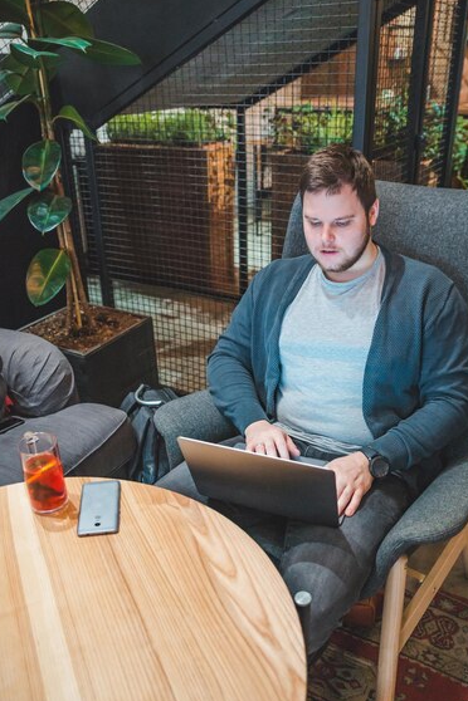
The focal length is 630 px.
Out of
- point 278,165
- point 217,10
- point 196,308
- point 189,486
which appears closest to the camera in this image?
point 189,486

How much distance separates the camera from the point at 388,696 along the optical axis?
52.0 inches

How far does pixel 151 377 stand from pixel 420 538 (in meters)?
1.75

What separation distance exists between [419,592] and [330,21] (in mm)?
2416

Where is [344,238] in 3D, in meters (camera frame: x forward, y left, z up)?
(1.42, -0.25, 0.25)

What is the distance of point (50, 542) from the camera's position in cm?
111

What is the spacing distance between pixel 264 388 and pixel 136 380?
112 cm

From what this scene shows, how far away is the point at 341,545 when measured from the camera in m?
1.21

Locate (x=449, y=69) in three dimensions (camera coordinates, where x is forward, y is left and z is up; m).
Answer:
(3.04, -1.03, 1.34)

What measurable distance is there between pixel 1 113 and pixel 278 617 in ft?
6.02

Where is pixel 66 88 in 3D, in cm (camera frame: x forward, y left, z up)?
(273, 71, 111)

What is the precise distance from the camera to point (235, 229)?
3.55 m

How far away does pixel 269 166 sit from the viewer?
334cm

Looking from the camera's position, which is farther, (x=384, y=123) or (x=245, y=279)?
(x=245, y=279)

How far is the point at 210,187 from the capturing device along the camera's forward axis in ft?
11.5

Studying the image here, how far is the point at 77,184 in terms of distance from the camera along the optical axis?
9.67 feet

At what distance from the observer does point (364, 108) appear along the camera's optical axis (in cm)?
196

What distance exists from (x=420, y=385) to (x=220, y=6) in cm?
157

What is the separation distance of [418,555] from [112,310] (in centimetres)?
159

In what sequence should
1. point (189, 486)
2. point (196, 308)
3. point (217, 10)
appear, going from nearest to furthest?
point (189, 486)
point (217, 10)
point (196, 308)

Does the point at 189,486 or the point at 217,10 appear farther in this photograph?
the point at 217,10

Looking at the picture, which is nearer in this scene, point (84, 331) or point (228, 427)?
point (228, 427)

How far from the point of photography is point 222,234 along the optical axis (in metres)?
3.60
